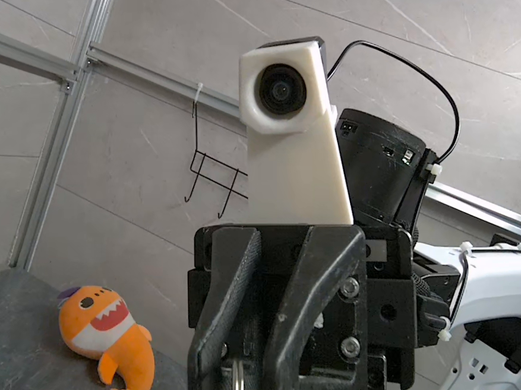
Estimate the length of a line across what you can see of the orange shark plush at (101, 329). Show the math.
Real span: about 21.4 cm
Endpoints: (66, 290), (151, 385)
Span in pixels = sqrt((151 - 66)^2 + (385 - 290)^2) = 127 px
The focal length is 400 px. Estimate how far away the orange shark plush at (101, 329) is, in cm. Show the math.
Depth = focal length * real span / span in pixels = 400 * 21.4 / 127 = 67.4 cm
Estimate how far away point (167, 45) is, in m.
0.824
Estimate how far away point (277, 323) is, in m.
0.114
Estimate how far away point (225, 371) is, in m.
0.120
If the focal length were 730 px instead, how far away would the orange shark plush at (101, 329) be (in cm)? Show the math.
Depth = focal length * real span / span in pixels = 730 * 21.4 / 127 = 123.0 cm
